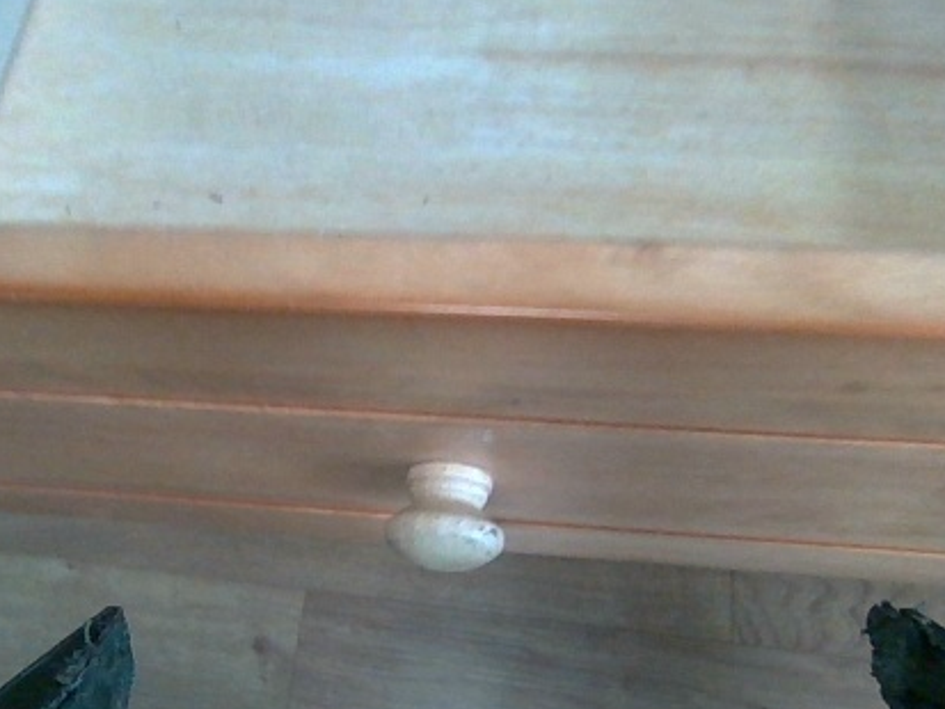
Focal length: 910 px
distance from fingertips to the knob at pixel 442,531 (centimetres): 8.3
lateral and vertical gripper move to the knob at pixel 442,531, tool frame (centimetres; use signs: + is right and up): [-0.3, -4.0]
